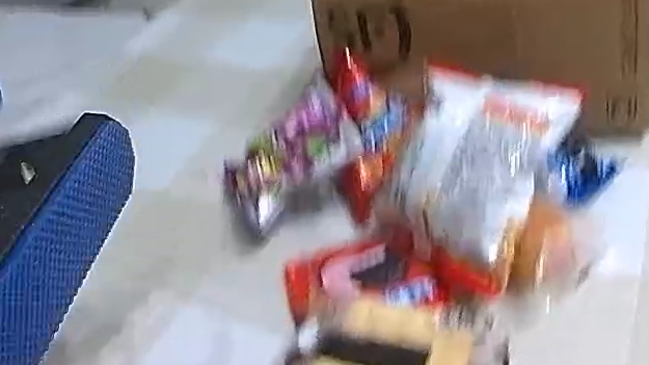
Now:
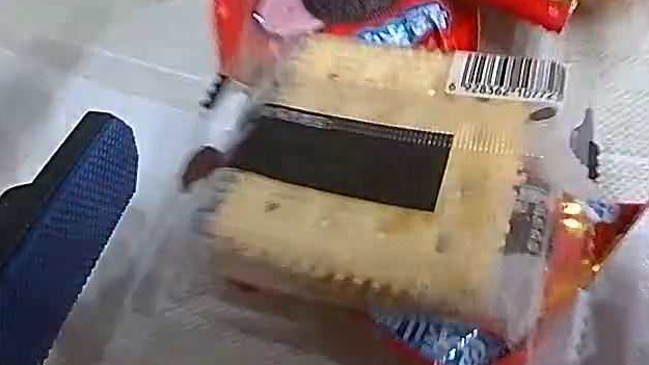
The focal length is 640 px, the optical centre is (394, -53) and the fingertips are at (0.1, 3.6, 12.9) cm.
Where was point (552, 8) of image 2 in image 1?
[492, 288]
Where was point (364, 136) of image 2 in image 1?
[385, 345]
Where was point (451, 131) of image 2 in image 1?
[431, 343]
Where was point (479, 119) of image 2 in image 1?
[446, 340]
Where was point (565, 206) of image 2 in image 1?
out of view
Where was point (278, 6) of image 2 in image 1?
[334, 277]
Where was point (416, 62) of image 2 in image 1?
[415, 313]
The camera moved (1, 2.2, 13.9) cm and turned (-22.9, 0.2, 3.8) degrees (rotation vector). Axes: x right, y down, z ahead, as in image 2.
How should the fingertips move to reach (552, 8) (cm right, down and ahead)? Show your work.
Match in image 1: (492, 288)
Lens distortion: too large to triangulate
Depth by eye ≈ 14.9 cm
Right of the camera = (x − centre x) × depth ÷ focal length = (552 − 394) × 14.9 ÷ 640 = 3.7 cm
Down from the camera = (y − centre y) × depth ÷ focal length = (8 − (-53)) × 14.9 ÷ 640 = 1.4 cm
From the fingertips = (right, down, depth) − fingertips = (3.7, 1.4, 14.9) − (0.1, 3.6, 12.9) = (3.6, -2.2, 2.0) cm
Between the fingers? no
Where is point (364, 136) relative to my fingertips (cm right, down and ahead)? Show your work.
Match in image 1: (385, 345)
Lens distortion: too large to triangulate
Depth by eye ≈ 12.1 cm
Right of the camera = (x − centre x) × depth ÷ focal length = (364 − 394) × 12.1 ÷ 640 = -0.6 cm
Down from the camera = (y − centre y) × depth ÷ focal length = (136 − (-53)) × 12.1 ÷ 640 = 3.6 cm
From the fingertips = (right, down, depth) − fingertips = (-0.6, 3.6, 12.1) − (0.1, 3.6, 12.9) = (-0.7, 0.0, -0.8) cm
Between the fingers? yes
